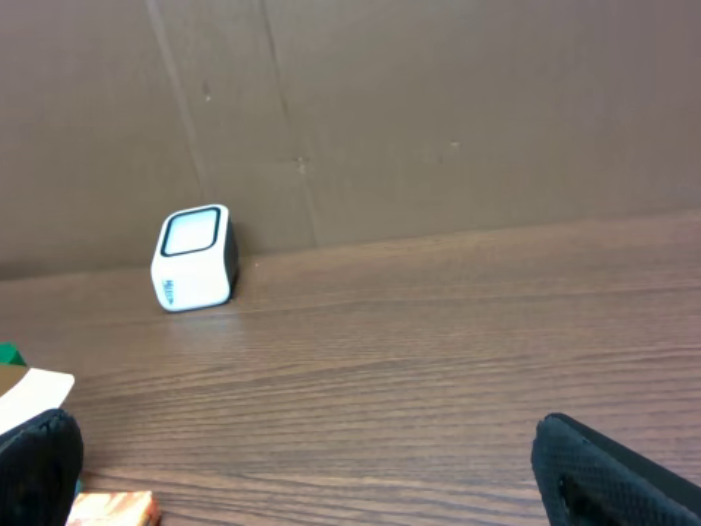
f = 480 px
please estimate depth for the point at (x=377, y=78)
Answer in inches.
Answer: It's roughly 22 inches from the lens.
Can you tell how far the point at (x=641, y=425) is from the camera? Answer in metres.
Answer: The depth is 0.31 metres.
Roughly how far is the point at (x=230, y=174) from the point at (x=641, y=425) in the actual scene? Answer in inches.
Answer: Just about 21 inches.
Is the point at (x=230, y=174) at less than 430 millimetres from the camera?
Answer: no
